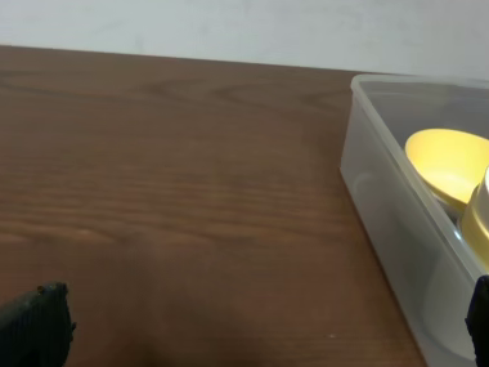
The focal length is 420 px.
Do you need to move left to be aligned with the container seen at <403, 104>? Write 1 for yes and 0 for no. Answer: 0
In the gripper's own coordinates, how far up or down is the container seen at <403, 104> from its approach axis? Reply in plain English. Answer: The TCP, moving up or down in gripper coordinates to center on the container seen at <403, 104>, needs to go 60mm down.
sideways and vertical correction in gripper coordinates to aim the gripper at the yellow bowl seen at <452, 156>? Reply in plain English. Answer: Aligning the claw with the yellow bowl seen at <452, 156> in the tool frame takes 175mm to the right and 99mm down.
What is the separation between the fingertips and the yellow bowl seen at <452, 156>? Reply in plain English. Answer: From the fingertips, the distance to the yellow bowl seen at <452, 156> comes to 338mm.
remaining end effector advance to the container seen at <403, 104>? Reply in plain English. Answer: The forward offset of the container seen at <403, 104> from the gripper's fingertips along the gripper's axis is 301mm.
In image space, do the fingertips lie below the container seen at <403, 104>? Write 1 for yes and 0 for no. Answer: 1.
